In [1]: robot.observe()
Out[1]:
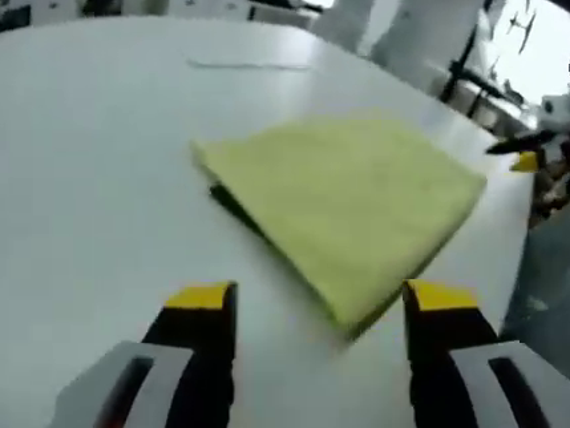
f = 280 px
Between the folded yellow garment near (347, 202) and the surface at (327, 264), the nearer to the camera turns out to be the surface at (327, 264).
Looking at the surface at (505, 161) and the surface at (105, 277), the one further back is the surface at (505, 161).
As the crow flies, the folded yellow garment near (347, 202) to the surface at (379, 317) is 12.2 centimeters.
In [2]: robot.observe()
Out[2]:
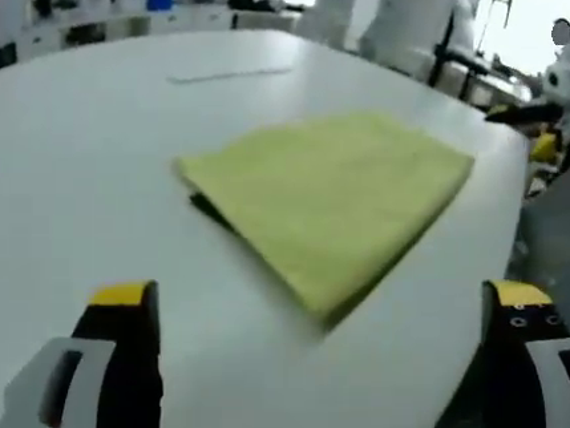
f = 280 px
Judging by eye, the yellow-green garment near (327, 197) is 28.1 centimeters from the camera.
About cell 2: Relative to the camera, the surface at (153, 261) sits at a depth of 20.1 centimeters.
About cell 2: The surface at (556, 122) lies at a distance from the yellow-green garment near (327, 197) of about 37.8 centimeters.
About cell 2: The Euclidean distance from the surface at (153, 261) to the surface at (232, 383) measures 10.8 centimeters.
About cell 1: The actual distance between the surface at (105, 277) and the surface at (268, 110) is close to 31.8 centimeters.
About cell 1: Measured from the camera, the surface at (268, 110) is 39.2 centimeters away.
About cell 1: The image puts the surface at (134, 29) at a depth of 60.6 centimeters.
